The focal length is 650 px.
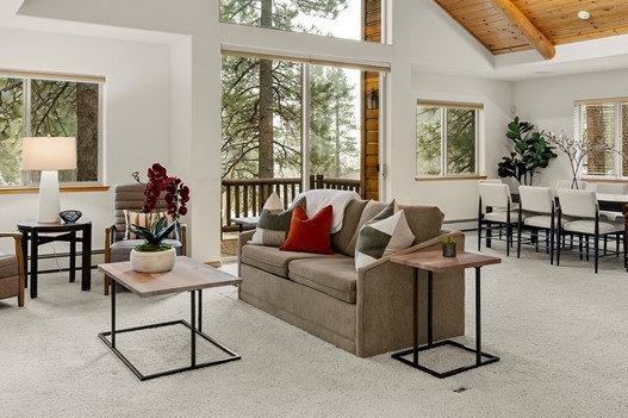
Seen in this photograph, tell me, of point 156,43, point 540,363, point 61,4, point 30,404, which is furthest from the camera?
point 156,43

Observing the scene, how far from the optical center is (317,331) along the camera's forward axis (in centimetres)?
421

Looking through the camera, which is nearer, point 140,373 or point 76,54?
point 140,373

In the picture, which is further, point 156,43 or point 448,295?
point 156,43

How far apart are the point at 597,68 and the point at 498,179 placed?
86.0 inches

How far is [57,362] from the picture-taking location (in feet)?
12.3

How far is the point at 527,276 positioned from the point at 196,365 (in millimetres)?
3734

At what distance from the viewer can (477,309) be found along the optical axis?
373 cm

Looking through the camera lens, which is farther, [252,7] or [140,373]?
[252,7]

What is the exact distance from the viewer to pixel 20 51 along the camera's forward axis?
601 cm

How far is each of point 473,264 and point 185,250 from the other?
3.63m

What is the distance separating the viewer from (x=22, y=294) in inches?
195

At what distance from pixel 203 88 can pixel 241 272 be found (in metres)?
2.17

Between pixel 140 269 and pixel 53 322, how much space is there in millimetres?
1053

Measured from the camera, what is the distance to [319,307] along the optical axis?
13.7 ft

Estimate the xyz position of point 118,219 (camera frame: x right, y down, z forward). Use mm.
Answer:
(-1796, 85, 5938)

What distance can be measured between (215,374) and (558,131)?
7630 mm

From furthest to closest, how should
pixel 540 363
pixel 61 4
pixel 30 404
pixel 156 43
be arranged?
pixel 156 43 → pixel 61 4 → pixel 540 363 → pixel 30 404

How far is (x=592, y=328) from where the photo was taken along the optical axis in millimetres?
4513

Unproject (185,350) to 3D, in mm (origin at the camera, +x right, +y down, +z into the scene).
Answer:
(-772, 834, 3958)

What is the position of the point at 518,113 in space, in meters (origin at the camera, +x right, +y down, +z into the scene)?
(3.24, -1.53, 10.20)

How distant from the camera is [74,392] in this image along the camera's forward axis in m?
3.31

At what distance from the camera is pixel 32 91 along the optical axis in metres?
6.17
